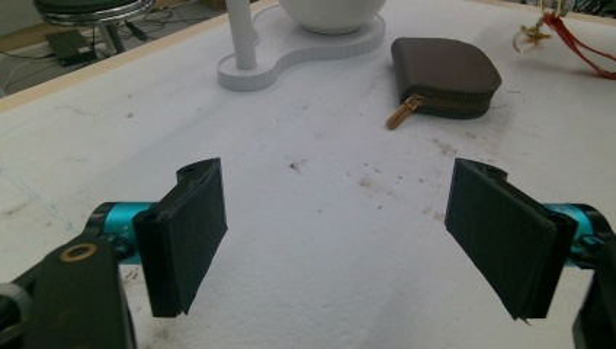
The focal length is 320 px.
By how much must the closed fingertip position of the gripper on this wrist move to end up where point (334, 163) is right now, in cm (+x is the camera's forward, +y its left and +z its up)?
(11.5, -1.0, 1.5)

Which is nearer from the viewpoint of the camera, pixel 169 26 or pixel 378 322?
pixel 378 322

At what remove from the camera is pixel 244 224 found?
18.7cm

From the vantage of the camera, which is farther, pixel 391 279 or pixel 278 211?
pixel 278 211

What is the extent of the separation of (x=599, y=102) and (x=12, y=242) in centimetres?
46.7

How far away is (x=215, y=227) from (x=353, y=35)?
339mm

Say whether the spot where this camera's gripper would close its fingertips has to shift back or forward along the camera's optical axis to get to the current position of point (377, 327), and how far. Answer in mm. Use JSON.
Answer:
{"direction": "forward", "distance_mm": 32}

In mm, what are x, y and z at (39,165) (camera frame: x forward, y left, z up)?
(225, 193, 7)

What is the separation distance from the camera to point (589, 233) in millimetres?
75

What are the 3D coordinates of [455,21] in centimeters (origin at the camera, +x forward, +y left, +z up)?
(45.8, -21.6, 22.5)

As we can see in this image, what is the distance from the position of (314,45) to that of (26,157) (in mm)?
275

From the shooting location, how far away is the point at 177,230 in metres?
0.072

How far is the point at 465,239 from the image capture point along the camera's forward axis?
9.7cm

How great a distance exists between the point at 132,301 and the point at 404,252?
0.463ft

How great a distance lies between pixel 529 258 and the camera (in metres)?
0.071

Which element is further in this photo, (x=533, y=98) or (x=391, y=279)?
(x=533, y=98)

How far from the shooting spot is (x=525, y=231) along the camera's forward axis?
0.073 metres

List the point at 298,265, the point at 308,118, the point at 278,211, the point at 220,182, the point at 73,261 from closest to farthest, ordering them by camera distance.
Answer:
1. the point at 73,261
2. the point at 220,182
3. the point at 298,265
4. the point at 278,211
5. the point at 308,118

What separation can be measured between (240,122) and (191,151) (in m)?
0.049

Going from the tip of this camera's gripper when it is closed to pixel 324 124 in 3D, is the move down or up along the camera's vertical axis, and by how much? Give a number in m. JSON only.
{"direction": "up", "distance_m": 0.049}

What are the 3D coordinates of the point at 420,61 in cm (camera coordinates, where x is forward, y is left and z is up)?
(28.8, -10.3, 10.3)

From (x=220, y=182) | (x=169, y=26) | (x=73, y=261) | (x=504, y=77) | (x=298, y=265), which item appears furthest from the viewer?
(x=169, y=26)

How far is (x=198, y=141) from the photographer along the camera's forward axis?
24.5cm

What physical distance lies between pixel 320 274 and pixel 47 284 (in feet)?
0.415

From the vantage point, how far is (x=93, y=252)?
6.3cm

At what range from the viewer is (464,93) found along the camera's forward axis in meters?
0.254

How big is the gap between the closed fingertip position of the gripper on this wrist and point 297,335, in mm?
73
